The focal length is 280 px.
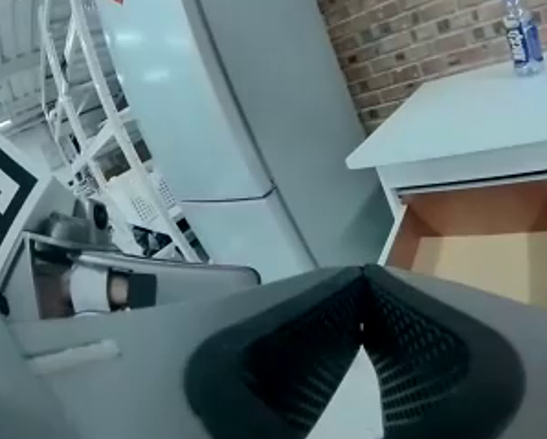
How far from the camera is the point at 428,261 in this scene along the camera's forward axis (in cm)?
50.1

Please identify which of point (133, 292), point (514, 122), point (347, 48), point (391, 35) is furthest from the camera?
point (347, 48)

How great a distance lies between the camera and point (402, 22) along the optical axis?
67.5 cm

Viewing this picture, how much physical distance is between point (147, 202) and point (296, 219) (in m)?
0.76

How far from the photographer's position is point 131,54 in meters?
0.72

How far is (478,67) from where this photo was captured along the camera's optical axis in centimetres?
60.3

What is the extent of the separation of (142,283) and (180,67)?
0.61 meters

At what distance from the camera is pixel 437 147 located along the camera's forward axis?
339 mm

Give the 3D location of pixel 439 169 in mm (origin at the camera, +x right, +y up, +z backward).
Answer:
(268, 70, -395)

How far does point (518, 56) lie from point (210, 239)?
1059 mm

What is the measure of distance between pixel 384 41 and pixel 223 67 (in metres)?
0.59

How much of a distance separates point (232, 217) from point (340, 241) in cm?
33.2

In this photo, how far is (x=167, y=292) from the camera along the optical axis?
0.454 ft

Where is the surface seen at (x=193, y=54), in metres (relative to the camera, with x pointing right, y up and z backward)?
(-0.190, 0.333, -0.539)

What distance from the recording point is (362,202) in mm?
963

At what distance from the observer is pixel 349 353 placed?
0.11 m

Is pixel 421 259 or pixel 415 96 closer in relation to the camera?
pixel 421 259

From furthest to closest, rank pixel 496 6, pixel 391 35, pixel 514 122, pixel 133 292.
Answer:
pixel 391 35 > pixel 496 6 > pixel 514 122 > pixel 133 292

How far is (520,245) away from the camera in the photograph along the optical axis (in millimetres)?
383

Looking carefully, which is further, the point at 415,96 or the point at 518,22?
the point at 415,96

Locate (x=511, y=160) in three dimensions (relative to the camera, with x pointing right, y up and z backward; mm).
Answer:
(345, 67, -305)

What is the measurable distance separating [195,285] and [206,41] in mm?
572

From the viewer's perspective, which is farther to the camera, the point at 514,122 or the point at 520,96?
the point at 520,96
